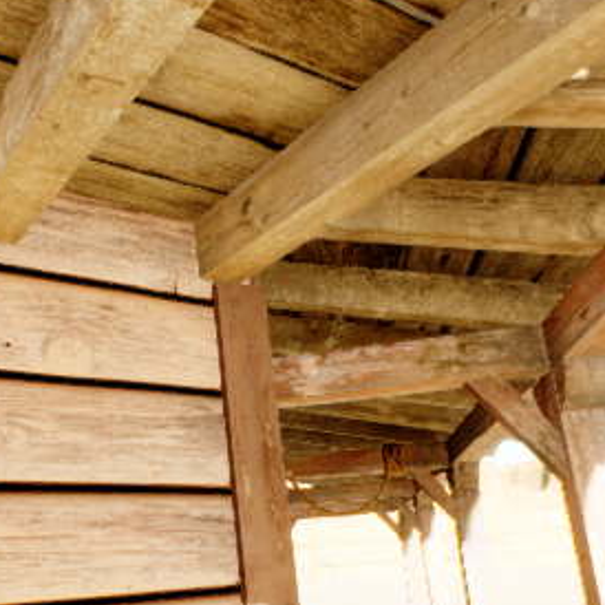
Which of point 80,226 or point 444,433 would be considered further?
point 444,433

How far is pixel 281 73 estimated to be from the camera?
1.58 m

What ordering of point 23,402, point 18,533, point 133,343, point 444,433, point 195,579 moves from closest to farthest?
point 18,533
point 23,402
point 195,579
point 133,343
point 444,433

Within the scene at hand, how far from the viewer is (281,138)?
180 centimetres

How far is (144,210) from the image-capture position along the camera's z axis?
78.4 inches

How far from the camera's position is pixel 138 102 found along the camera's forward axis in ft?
5.15

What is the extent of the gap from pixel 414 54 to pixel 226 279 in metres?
0.78

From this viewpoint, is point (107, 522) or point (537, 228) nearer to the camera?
point (107, 522)

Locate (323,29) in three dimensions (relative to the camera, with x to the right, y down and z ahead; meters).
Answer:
(0.02, -0.51, 1.49)

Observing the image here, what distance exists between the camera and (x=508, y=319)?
117 inches

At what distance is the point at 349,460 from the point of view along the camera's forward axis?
5.31m

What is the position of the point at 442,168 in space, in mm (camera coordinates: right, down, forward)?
(383, -377, 2332)

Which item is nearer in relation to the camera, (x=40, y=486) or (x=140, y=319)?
(x=40, y=486)

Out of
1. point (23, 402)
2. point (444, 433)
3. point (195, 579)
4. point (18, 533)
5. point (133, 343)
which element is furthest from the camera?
point (444, 433)

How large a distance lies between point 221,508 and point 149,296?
1.98 feet

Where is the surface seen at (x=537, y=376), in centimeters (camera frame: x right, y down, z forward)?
(86, 31, 296)

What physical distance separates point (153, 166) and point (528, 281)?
5.70 ft

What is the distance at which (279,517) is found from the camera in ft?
6.24

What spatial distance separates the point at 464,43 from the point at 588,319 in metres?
1.24

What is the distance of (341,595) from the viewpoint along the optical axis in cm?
5542

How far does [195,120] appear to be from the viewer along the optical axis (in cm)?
167

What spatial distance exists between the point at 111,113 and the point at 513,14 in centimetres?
72

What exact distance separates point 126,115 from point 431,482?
425 centimetres
